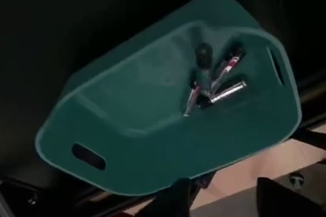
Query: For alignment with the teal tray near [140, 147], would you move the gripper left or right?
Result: left
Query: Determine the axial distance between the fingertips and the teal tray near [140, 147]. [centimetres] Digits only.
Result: 11.1
